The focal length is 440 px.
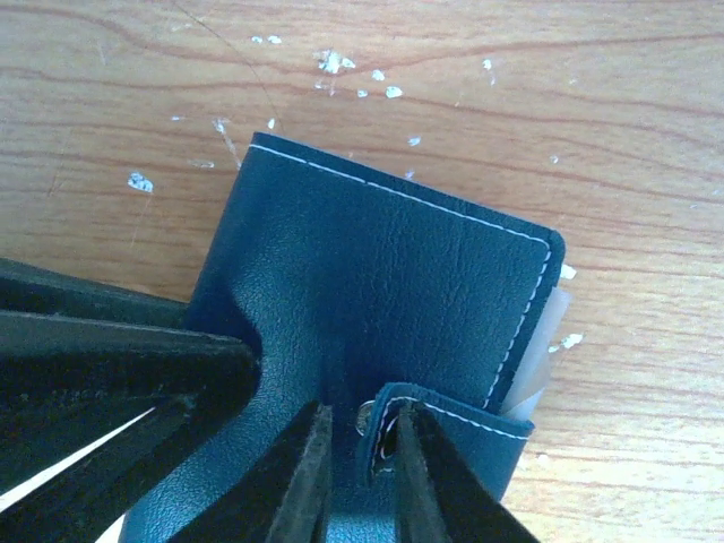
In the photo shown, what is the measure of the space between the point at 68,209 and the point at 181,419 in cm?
6.3

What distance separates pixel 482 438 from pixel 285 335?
0.048m

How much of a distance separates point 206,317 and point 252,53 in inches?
2.54

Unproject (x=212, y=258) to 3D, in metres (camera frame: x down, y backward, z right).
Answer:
(-0.002, -0.095, -0.032)

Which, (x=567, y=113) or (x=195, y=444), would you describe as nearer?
(x=195, y=444)

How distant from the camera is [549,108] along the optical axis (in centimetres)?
10.9

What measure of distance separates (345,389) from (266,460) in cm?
3.3

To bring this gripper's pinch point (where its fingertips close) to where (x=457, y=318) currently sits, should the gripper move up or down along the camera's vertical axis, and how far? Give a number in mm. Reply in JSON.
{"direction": "up", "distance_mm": 22}

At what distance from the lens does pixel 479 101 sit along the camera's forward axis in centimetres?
10.9

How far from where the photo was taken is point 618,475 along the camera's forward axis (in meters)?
0.116

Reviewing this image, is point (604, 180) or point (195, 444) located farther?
point (604, 180)

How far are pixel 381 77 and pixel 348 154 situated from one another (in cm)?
2.0

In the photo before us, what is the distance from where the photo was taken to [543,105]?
109 mm

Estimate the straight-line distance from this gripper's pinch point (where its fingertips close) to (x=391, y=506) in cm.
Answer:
2.0

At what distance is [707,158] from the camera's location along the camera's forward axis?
111 millimetres

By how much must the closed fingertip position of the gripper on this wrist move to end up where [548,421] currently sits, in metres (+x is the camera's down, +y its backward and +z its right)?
(0.007, -0.019, 0.047)

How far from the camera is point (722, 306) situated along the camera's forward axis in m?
0.113

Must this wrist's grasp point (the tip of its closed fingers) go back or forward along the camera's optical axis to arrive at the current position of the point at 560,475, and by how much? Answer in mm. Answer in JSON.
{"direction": "forward", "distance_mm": 20}

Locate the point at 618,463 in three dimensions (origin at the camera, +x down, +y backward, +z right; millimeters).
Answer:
(51, -116, 68)

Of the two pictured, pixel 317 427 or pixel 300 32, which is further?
pixel 300 32

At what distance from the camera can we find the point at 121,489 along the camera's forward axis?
0.252 ft

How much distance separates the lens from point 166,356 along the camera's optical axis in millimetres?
76

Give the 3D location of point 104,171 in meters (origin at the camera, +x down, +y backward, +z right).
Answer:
(-0.024, -0.109, -0.064)

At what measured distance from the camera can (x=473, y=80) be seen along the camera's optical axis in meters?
0.109

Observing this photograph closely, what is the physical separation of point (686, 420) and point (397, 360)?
83mm
